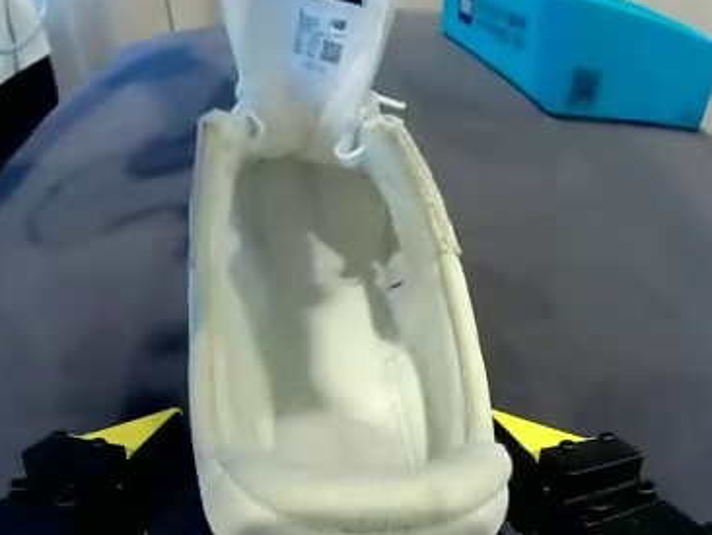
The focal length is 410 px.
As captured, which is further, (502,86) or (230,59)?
(230,59)

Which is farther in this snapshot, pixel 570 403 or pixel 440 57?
pixel 440 57

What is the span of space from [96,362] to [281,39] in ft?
0.600

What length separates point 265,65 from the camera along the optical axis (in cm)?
15.0

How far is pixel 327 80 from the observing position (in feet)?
0.498

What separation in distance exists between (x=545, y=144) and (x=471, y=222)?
0.510 feet

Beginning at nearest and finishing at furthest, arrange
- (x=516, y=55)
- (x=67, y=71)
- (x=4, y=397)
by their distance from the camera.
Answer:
1. (x=4, y=397)
2. (x=516, y=55)
3. (x=67, y=71)

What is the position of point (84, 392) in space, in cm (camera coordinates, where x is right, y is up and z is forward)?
(-13.8, -6.4, 16.9)

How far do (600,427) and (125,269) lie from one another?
28.1 centimetres

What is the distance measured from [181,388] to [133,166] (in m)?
0.237

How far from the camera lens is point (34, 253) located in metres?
0.242

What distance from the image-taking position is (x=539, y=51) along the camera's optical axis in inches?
14.85

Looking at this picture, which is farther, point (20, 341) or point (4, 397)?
point (20, 341)

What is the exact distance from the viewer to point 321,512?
0.051m

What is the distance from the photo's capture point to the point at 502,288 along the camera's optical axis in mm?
220

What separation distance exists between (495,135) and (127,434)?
1.192ft

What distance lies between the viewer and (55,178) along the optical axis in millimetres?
317

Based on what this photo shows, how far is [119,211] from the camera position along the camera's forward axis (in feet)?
0.896

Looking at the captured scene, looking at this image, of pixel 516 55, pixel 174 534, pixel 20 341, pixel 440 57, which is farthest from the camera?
pixel 440 57

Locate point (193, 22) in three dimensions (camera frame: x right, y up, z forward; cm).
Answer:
(-70.9, 109.8, 148.6)

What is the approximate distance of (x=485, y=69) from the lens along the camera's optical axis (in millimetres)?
487

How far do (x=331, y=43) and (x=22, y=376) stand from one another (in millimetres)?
236

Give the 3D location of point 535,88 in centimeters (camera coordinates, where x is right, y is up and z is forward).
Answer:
(20.7, 20.3, 40.4)
